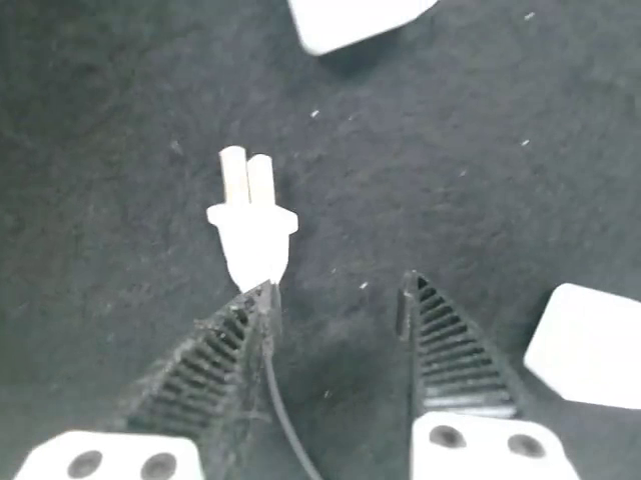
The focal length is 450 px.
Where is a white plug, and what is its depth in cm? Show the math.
Location: (256, 227)
Edges: (225, 149), (278, 282)
Span in the image = sqrt((278 - 225)^2 + (282 - 149)^2) = 143 px
True span ≈ 3.9 cm
Distance from the camera = focal length * true span / span in the image = 450 * 3.9 / 143 = 12.3 cm
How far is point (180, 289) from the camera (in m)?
0.129
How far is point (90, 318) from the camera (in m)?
0.128
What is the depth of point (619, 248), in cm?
14.5
